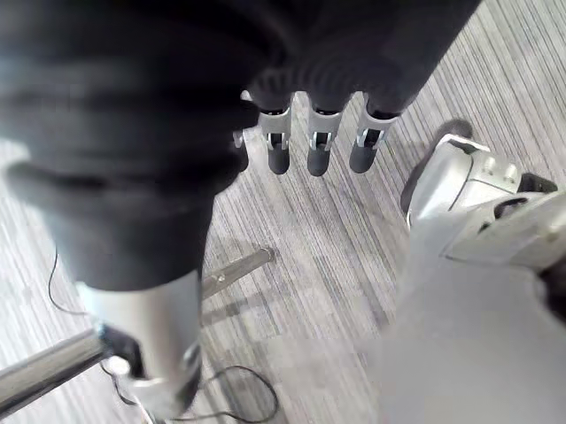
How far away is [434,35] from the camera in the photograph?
68mm

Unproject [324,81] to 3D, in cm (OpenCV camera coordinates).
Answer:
(1.2, -3.9, 8.2)

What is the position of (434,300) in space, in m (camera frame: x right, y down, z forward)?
(0.087, 0.051, 0.156)

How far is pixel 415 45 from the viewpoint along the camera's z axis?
0.231 feet

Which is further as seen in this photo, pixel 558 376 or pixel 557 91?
pixel 557 91

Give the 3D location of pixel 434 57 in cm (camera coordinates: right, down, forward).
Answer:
(4.2, -4.3, 7.8)

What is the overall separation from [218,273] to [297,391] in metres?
0.405

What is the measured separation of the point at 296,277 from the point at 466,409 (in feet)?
1.700

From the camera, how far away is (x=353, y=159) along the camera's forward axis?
7.15 inches

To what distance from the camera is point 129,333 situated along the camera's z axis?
6.8 cm

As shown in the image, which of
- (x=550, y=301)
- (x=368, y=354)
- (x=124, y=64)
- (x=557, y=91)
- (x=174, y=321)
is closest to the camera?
(x=124, y=64)

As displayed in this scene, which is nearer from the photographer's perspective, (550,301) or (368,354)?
(550,301)

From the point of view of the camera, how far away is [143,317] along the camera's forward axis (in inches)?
2.63

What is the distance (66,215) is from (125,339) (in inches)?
1.48

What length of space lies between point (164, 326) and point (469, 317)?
132mm

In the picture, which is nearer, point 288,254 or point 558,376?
point 558,376

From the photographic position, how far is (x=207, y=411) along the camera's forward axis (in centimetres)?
72.0

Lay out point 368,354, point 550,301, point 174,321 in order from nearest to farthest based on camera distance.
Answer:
1. point 174,321
2. point 550,301
3. point 368,354

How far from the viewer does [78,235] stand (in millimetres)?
54

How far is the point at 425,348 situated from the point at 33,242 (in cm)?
106.4

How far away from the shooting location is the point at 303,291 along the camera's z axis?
24.13 inches

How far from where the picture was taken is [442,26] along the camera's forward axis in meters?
0.065

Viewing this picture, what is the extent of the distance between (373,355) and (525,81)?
58.1 centimetres
